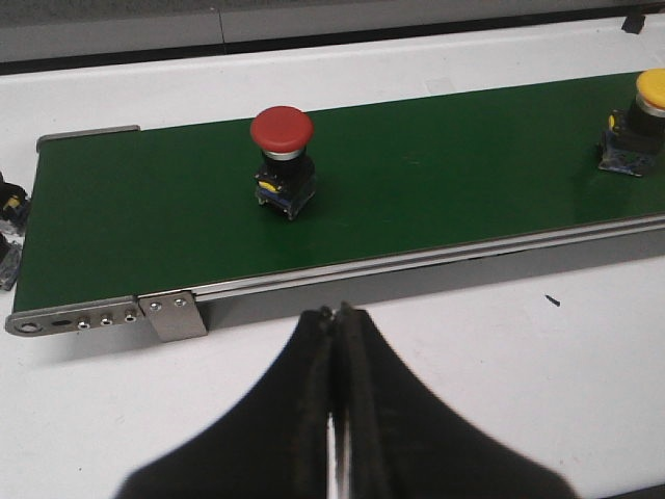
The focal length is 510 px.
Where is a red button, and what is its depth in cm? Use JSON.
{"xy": [283, 129], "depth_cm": 32.0}
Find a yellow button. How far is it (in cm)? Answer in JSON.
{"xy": [649, 83], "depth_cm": 35.9}
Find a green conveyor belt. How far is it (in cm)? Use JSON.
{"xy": [141, 212], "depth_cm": 36.8}
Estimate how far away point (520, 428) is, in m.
0.36
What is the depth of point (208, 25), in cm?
54.5
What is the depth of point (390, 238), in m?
0.36
